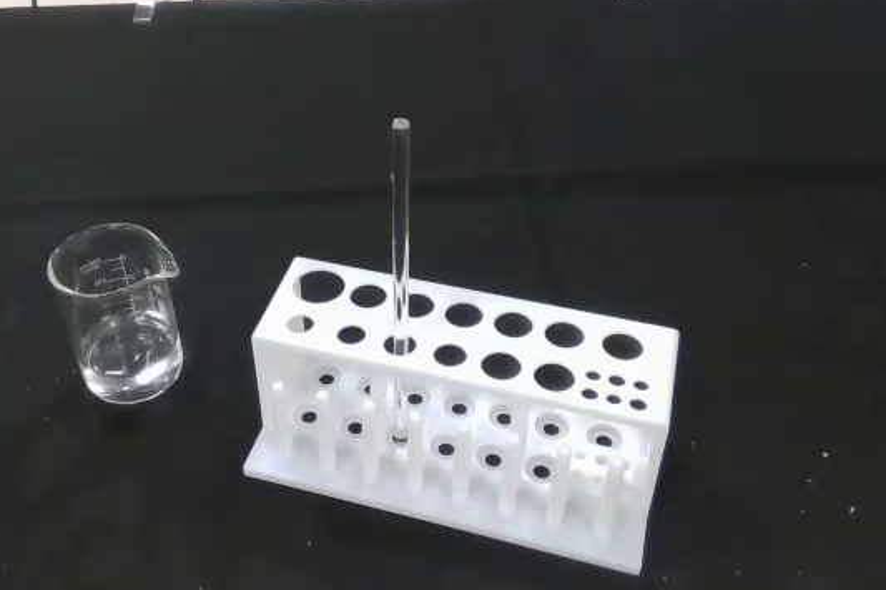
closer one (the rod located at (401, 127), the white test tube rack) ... rod
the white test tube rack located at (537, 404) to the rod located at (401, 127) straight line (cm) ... 18
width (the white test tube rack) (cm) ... 13
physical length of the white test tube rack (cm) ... 23
